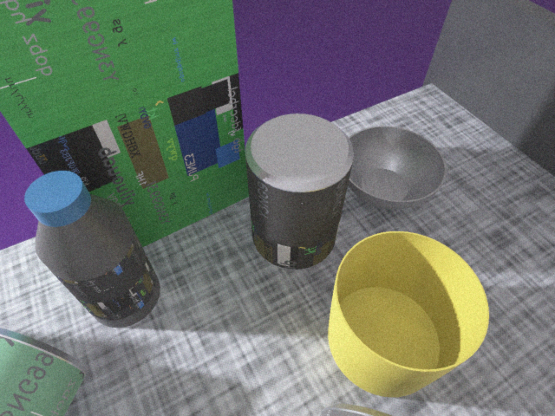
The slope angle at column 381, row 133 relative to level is 77 deg.
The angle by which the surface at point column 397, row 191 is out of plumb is 90 deg.
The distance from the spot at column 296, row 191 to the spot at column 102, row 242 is 12.0 centimeters.
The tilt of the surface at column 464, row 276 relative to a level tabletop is 88 deg.
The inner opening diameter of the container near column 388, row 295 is 8.8 centimeters.
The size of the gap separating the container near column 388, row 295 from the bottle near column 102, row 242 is 13.3 centimeters.
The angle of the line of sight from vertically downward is 37 deg.
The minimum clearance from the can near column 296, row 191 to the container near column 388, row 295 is 3.1 centimeters.
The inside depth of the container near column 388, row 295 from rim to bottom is 7.4 centimeters.
